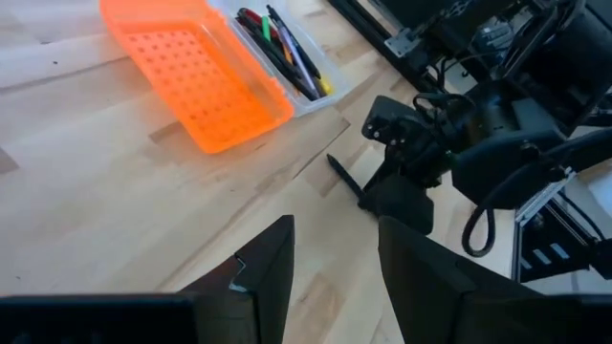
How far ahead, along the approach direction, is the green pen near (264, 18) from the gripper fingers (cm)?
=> About 42.6 centimeters.
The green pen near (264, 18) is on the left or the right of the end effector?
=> Left.
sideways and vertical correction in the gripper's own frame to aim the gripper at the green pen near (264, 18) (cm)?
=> Left by 7.9 centimeters, up by 11.9 centimeters.
